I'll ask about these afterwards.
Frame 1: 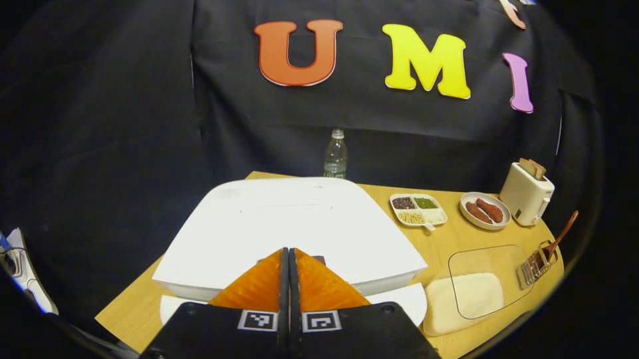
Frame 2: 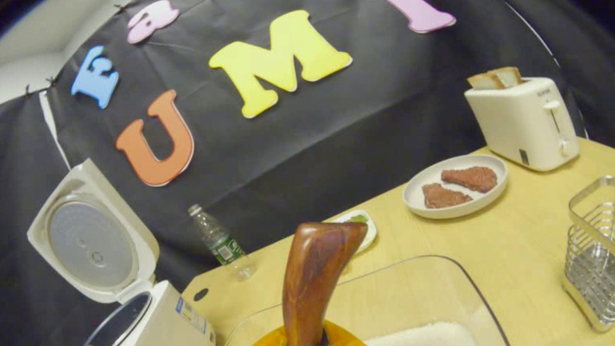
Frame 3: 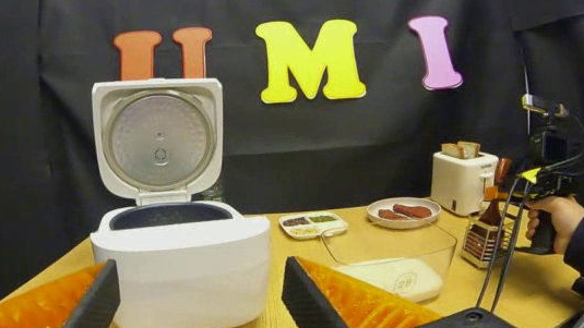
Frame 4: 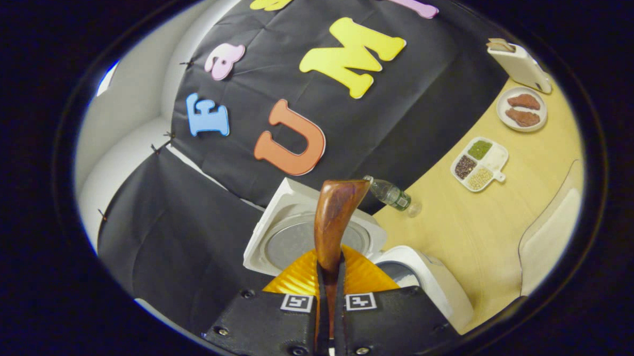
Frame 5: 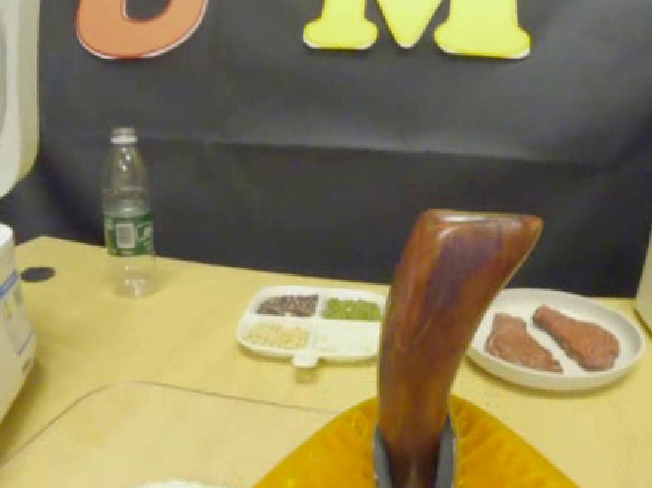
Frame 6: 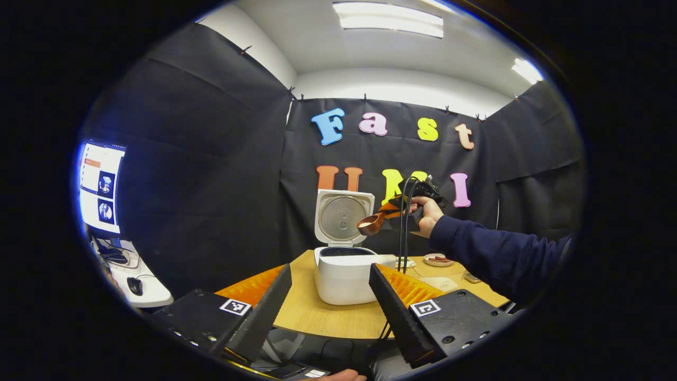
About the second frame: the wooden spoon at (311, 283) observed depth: 91 millimetres
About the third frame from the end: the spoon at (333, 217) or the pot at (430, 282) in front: the spoon
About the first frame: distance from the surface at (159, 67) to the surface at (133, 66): 109 millimetres
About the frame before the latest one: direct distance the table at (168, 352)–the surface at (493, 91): 587 millimetres
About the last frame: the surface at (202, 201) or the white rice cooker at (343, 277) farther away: the surface at (202, 201)
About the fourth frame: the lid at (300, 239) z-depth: 252 millimetres
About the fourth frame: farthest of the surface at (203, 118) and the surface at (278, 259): the surface at (203, 118)
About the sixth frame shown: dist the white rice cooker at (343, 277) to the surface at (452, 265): 719 millimetres
